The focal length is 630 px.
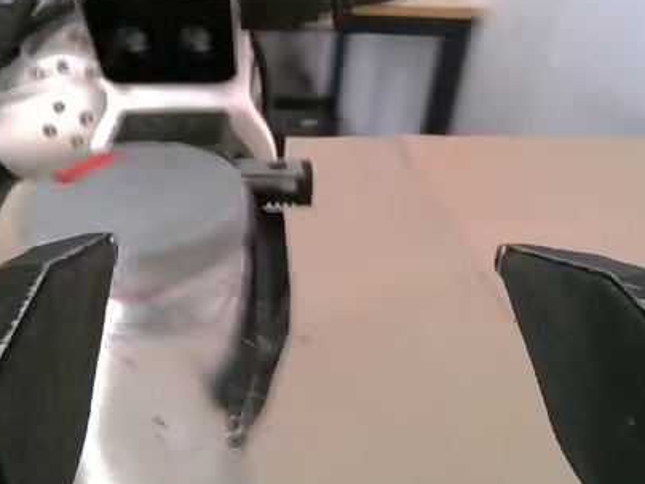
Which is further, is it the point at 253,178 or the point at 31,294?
the point at 253,178

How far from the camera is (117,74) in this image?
7.03 inches

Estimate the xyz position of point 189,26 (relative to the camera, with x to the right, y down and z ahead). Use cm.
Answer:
(-3.6, -5.9, 16.8)

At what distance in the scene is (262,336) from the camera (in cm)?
15.4

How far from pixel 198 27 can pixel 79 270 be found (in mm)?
106

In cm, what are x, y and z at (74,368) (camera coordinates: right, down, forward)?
(-3.2, 1.7, 8.1)

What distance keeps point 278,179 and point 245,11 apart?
0.158 feet

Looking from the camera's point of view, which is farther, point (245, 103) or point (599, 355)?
point (245, 103)

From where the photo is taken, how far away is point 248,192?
0.473 feet

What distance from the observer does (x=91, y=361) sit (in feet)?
0.294

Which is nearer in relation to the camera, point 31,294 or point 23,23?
point 31,294

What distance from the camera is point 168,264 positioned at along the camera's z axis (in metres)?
0.125

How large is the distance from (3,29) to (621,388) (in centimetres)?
22.1

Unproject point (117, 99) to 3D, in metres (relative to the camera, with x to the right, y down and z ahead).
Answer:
(-0.063, -0.044, 0.188)

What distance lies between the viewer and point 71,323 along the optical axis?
81mm

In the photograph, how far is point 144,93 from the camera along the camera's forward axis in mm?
186

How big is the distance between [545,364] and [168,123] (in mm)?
135

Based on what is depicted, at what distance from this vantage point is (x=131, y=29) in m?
0.166

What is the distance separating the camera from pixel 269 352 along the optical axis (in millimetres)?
155

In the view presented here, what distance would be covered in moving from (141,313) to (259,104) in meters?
0.102

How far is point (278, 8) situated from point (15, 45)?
4.46 inches
